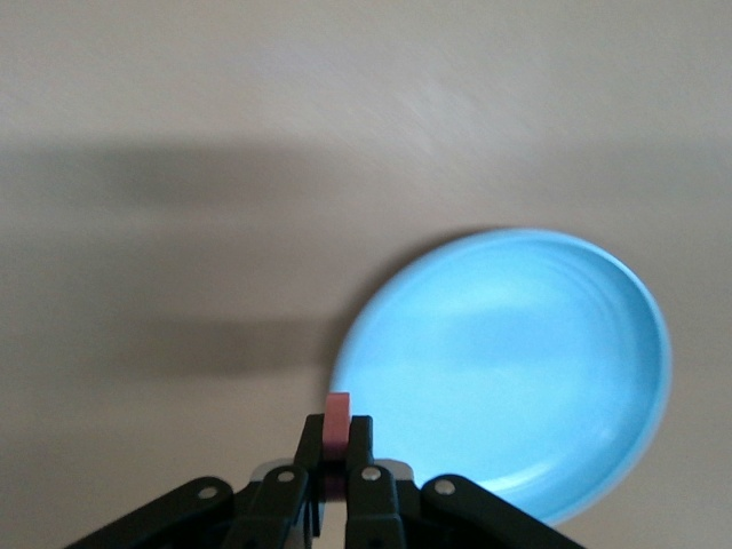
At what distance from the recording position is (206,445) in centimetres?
26.8

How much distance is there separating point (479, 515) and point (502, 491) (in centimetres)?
22.2

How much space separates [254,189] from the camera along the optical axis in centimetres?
22.9

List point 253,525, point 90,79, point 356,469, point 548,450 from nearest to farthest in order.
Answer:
point 253,525 < point 356,469 < point 90,79 < point 548,450

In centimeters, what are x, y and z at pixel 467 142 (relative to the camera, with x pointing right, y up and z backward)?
(5.2, 7.1, -23.4)

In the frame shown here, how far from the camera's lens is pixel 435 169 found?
0.236 m

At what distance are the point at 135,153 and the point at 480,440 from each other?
260mm

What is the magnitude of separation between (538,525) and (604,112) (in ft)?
0.722

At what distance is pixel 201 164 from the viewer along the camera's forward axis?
22.3 cm

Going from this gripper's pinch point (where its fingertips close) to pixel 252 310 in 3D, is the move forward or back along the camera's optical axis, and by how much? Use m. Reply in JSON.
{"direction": "forward", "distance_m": 0.083}

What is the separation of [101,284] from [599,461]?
1.031 ft

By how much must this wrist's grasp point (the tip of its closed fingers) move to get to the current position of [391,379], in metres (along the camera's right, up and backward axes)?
(0.024, -0.001, -0.099)

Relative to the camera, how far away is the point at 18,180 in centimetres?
21.5

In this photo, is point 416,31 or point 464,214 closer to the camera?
point 416,31

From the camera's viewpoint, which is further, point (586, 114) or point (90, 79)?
point (586, 114)

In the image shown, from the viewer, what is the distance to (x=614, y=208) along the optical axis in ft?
0.829

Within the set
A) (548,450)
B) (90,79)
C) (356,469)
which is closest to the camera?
(356,469)

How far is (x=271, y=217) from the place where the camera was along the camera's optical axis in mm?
234

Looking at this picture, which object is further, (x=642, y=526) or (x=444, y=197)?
(x=642, y=526)

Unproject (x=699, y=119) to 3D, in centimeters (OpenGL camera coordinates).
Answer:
(18.3, 8.7, -24.3)

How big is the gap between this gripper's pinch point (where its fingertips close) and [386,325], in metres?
0.094

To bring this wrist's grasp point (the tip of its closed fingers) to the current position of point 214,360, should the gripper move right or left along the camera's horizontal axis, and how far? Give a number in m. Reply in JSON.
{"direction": "left", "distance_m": 0.078}

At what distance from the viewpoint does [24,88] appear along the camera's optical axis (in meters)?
0.205

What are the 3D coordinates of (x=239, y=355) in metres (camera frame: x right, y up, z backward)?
(-0.074, -0.045, -0.253)

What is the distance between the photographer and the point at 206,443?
267 millimetres

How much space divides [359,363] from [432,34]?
176mm

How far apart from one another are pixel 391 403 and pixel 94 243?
18.6 centimetres
